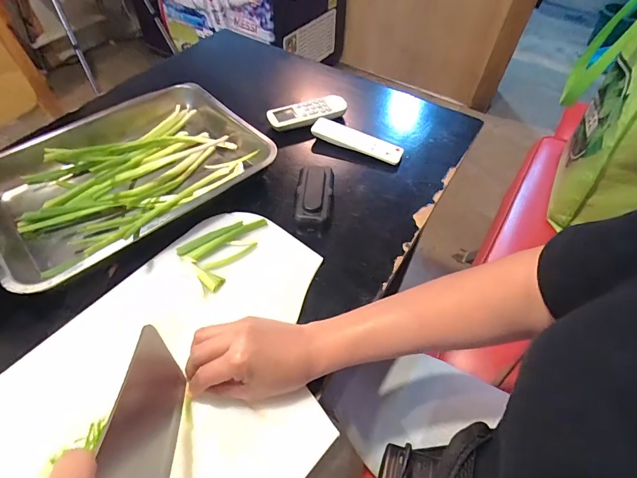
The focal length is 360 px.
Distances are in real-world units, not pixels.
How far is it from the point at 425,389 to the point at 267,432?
0.238m

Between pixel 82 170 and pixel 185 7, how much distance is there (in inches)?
69.76

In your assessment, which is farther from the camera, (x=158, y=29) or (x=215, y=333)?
(x=158, y=29)

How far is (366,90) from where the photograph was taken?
690 mm

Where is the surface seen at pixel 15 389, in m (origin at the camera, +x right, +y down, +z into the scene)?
(-0.282, 0.141, 0.336)

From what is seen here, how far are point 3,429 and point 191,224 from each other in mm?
262

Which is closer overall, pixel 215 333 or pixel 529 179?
pixel 215 333

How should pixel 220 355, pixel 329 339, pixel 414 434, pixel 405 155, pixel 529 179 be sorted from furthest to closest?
pixel 529 179, pixel 405 155, pixel 414 434, pixel 329 339, pixel 220 355

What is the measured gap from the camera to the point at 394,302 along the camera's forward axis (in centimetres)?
33.9

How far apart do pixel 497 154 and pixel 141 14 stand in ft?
6.959

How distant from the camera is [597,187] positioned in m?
0.624

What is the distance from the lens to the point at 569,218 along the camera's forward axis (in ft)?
2.269

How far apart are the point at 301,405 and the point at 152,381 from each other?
13.5cm

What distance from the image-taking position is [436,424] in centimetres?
43.9

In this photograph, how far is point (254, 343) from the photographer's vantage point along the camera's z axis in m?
0.304

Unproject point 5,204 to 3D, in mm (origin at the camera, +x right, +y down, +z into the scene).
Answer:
(-423, -46, 488)

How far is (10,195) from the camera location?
0.495 metres

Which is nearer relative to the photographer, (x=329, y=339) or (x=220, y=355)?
(x=220, y=355)

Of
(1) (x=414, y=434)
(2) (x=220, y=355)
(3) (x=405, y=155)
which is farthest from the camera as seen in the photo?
(3) (x=405, y=155)

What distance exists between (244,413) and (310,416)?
0.061m

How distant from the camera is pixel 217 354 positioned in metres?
0.304

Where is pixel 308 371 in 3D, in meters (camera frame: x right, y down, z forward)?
(-0.009, 0.120, 0.328)

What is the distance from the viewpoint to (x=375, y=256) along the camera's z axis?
17.72 inches
